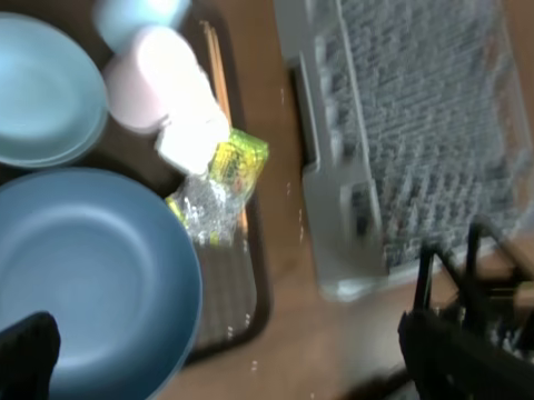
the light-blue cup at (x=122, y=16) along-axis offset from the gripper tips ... 12 inches
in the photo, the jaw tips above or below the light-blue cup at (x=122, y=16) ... below
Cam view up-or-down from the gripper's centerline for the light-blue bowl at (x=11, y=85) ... up
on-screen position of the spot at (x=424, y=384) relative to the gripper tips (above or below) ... below
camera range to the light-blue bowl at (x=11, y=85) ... 12 inches
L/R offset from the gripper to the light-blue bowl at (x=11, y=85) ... left: 7 inches
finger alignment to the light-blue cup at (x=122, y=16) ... left: 4 inches / up: 3 inches
